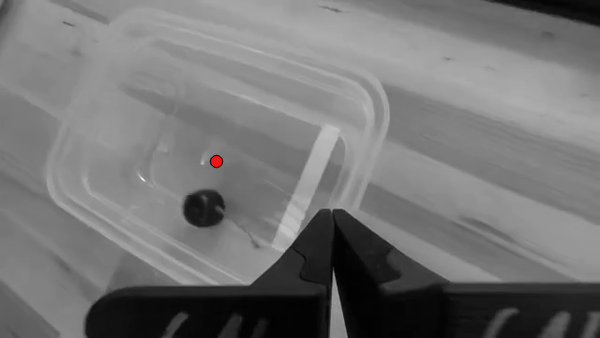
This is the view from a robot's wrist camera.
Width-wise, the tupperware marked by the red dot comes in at 7.0 inches.
